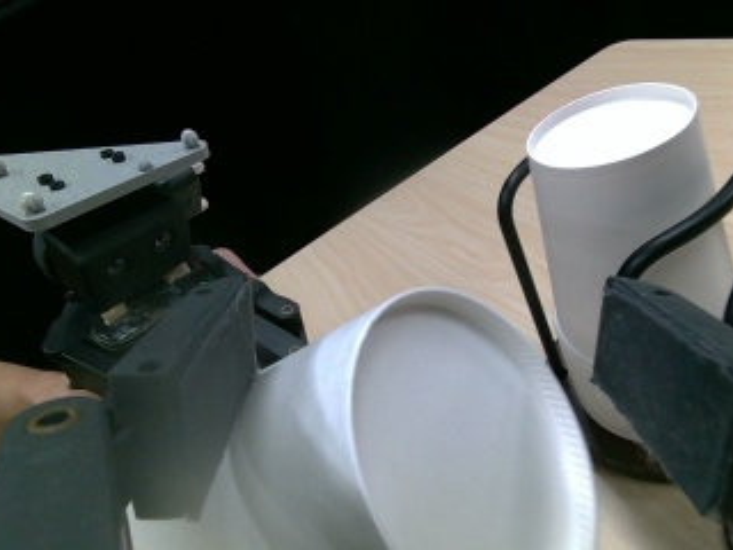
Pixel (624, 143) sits 0.155 meters from the camera.
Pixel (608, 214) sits 0.157 meters from the camera.
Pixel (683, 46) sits 0.506 meters from the camera.
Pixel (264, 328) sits 0.185 meters from the camera.
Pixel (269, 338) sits 0.181 meters from the camera.
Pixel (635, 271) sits 0.150 meters from the camera.
